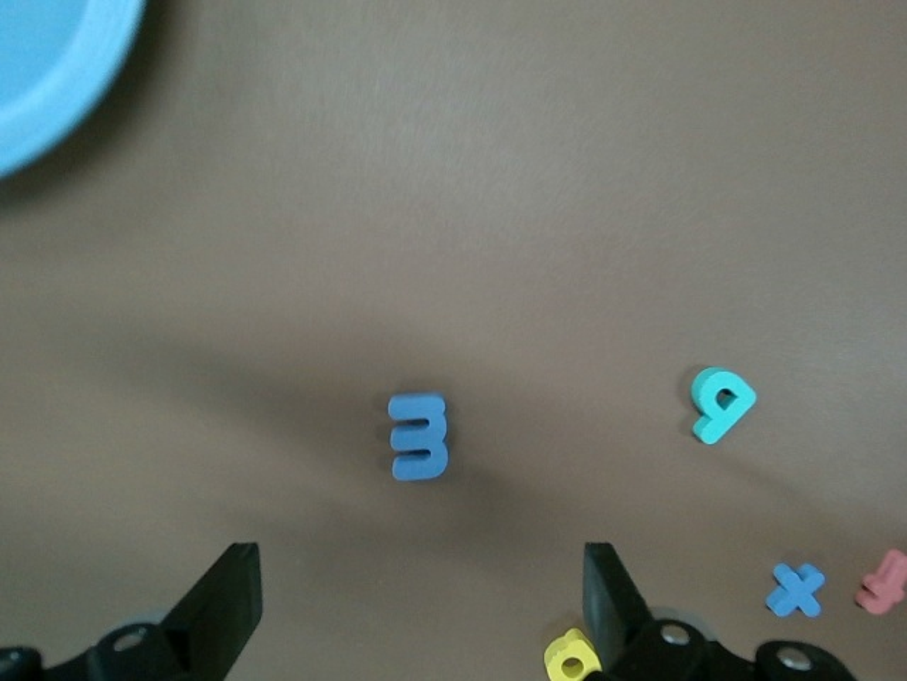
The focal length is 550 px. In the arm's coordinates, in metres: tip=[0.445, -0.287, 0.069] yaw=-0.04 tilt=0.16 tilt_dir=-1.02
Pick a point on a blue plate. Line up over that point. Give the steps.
Blue plate: at (64, 48)
Going straight down, the gripper lands at: (418, 459)
Offset right in the picture ≈ -0.114 m
Offset up in the picture ≈ 0.159 m
Picture right, in the arm's axes = (cos(yaw), sin(yaw)) = (cos(-0.04), sin(-0.04)) = (0.999, -0.040)
Picture up, in the arm's axes = (-sin(yaw), cos(yaw)) = (0.040, 0.999)
Move = offset right × picture right + offset up × picture up = -0.114 × (0.999, -0.040) + 0.159 × (0.040, 0.999) = (-0.108, 0.163) m
Goal = tip + move = (0.445, -0.287) + (-0.108, 0.163) = (0.337, -0.124) m
Distance to move = √((-0.108)² + 0.163²) = 0.196 m
Lined up to begin with (within 0.02 m)? 0.196 ≥ 0.02, so no
